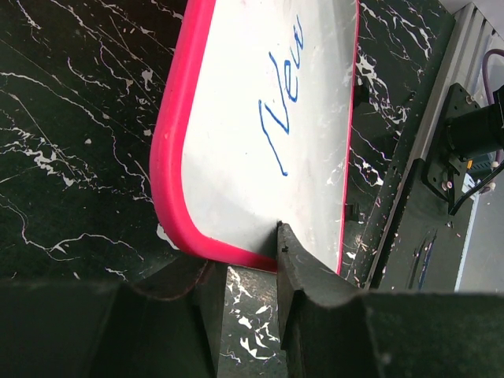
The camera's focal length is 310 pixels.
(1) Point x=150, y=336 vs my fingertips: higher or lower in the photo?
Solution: lower
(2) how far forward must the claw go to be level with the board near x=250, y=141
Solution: 7 millimeters
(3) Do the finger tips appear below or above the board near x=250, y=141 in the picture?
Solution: below
